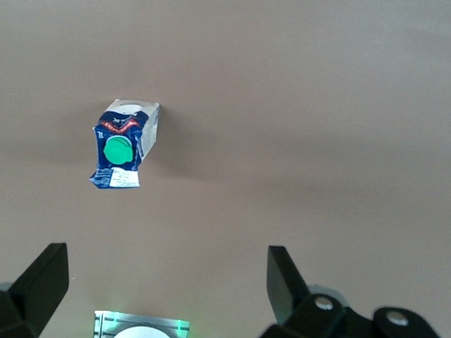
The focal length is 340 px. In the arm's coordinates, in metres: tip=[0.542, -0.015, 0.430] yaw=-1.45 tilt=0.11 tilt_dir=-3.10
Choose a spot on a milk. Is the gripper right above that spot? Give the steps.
Milk: pixel (124, 145)
Spot straight below the gripper: (186, 108)
Offset right in the image ≈ -0.070 m
Offset up in the image ≈ -0.012 m
Image right, in the arm's axes = (cos(yaw), sin(yaw)) = (cos(-1.45), sin(-1.45)) = (0.121, -0.993)
Image up, in the arm's axes = (-sin(yaw), cos(yaw)) = (0.993, 0.121)
Move = offset right × image right + offset up × image up = -0.070 × (0.121, -0.993) + (-0.012) × (0.993, 0.121) = (-0.020, 0.068) m
New position = tip + move = (0.542, -0.015) + (-0.020, 0.068) = (0.522, 0.053) m
Distance to move = √((-0.020)² + 0.068²) = 0.071 m
Lined up (within 0.02 m)? 0.071 ≥ 0.02, so no
